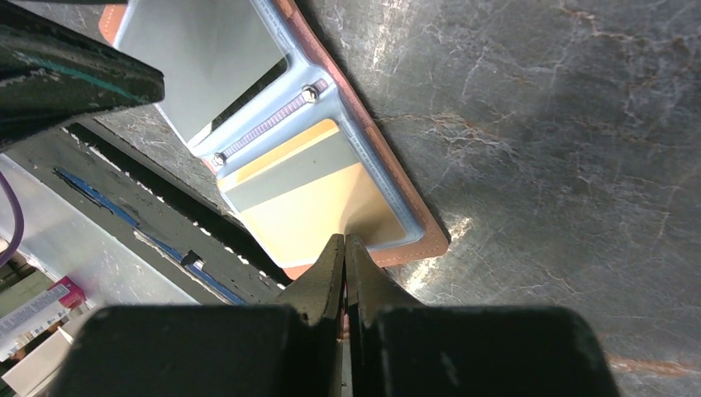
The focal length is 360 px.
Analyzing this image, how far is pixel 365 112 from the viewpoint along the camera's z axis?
4.82 inches

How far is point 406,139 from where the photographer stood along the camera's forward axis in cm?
12.2

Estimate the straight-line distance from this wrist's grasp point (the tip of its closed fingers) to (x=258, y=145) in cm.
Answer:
5.4

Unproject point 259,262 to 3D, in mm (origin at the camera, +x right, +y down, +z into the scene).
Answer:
(-58, 41, 231)

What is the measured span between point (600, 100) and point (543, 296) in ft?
0.244

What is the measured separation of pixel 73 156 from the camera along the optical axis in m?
0.282

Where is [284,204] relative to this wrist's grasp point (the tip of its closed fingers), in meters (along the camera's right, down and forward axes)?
(-0.027, -0.015, 0.010)

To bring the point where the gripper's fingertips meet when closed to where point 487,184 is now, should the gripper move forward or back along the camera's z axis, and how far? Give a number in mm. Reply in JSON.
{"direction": "back", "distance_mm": 33}

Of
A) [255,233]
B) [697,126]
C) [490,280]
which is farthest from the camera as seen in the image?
[255,233]

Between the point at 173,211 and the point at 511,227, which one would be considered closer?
the point at 511,227

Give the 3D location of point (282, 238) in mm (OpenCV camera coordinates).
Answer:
(-33, 19, 177)

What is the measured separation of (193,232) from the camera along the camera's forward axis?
250 mm

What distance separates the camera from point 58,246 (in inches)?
19.58

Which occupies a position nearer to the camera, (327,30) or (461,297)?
(327,30)

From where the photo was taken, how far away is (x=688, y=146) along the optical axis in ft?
0.277

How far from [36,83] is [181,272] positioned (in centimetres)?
22.7

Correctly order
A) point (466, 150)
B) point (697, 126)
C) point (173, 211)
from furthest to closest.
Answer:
1. point (173, 211)
2. point (466, 150)
3. point (697, 126)

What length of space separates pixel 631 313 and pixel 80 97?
0.188 m

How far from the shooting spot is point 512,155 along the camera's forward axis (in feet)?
0.351

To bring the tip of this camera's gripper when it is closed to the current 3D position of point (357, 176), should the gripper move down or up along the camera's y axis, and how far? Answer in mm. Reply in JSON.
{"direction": "up", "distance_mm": 26}

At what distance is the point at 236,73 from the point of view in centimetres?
13.1

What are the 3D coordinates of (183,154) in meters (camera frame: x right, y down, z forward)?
(-0.093, -0.026, 0.200)

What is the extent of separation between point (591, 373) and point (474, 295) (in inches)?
4.90

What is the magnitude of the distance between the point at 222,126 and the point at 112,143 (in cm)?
14.7

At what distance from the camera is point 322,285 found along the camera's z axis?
9.0 cm

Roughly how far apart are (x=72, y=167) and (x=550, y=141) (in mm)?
349
